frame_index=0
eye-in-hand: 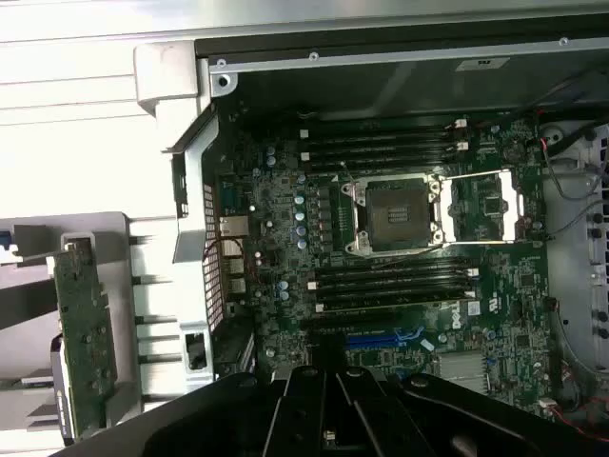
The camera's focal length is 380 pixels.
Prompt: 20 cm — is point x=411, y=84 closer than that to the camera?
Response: No

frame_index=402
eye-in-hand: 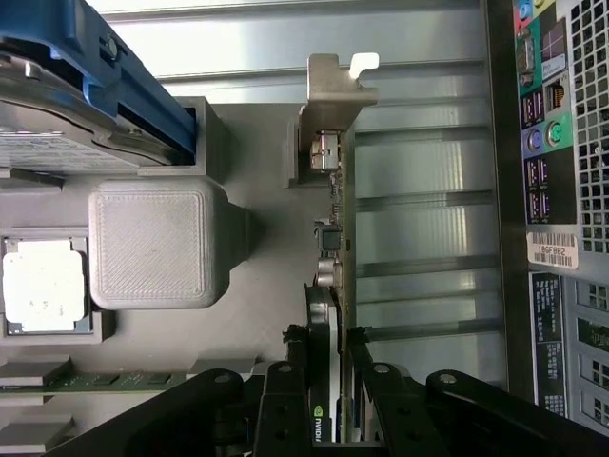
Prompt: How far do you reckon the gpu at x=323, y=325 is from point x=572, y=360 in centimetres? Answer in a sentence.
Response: The estimated distance from point x=572, y=360 to the gpu at x=323, y=325 is 16.3 cm.

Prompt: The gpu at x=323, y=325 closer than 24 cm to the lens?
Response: Yes

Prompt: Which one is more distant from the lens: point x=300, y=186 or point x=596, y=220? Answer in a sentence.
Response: Between point x=300, y=186 and point x=596, y=220, the more distant from the lens is point x=300, y=186.

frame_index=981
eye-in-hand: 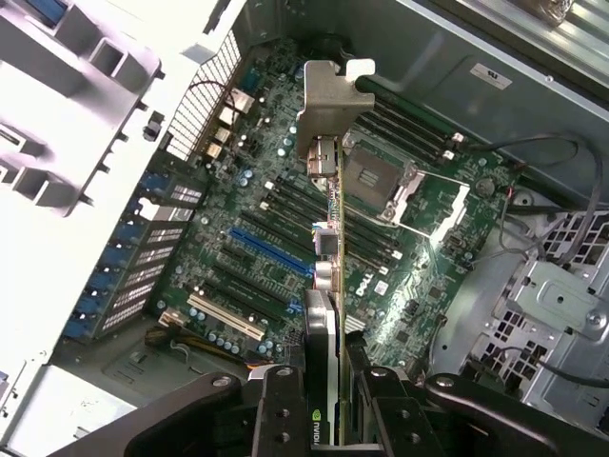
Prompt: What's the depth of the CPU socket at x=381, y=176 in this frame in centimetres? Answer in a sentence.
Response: The estimated depth of the CPU socket at x=381, y=176 from the camera is 39.1 cm.

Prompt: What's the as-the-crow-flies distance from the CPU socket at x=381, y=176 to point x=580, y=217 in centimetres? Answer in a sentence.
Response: The vector from the CPU socket at x=381, y=176 to point x=580, y=217 has a length of 20.6 cm.

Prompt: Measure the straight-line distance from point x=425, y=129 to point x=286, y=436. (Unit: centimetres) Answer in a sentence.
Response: Taking depth into account, point x=425, y=129 and point x=286, y=436 are 37.2 cm apart.

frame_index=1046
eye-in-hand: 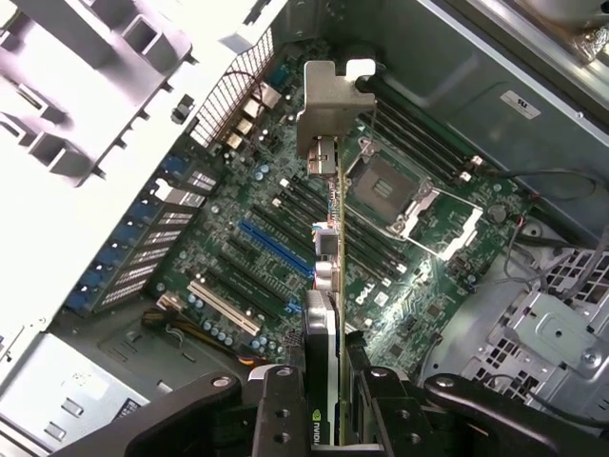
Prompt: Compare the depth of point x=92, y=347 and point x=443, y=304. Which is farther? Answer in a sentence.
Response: Between point x=92, y=347 and point x=443, y=304, the more distant from the lens is point x=443, y=304.

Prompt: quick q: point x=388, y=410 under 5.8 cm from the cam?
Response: No

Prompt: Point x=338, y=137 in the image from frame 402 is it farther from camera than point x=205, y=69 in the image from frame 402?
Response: No

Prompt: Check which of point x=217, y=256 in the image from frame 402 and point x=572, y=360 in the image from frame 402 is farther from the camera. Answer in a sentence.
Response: Comparing how far point x=217, y=256 in the image from frame 402 and point x=572, y=360 in the image from frame 402 are from the camera, the farther is point x=572, y=360 in the image from frame 402.

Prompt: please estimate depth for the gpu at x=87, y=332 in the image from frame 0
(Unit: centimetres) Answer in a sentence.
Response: The distance between the camera and the gpu at x=87, y=332 in the image from frame 0 comes out to 31.0 cm.

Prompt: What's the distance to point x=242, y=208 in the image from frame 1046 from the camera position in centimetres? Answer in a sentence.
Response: Seen from the camera, point x=242, y=208 in the image from frame 1046 lies at a depth of 39.1 cm.

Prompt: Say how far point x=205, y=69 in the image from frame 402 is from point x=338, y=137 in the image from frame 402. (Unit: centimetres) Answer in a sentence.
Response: The actual distance between point x=205, y=69 in the image from frame 402 and point x=338, y=137 in the image from frame 402 is close to 11.9 cm.

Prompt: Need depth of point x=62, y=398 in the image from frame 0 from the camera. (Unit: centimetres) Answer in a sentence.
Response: Point x=62, y=398 in the image from frame 0 is at a depth of 29.0 cm.

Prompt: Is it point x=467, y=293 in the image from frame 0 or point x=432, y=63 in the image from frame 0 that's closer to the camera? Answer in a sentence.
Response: Comparing point x=467, y=293 in the image from frame 0 and point x=432, y=63 in the image from frame 0, the smaller distance from the camera belongs to point x=432, y=63 in the image from frame 0.

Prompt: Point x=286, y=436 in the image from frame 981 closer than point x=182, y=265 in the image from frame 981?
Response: Yes

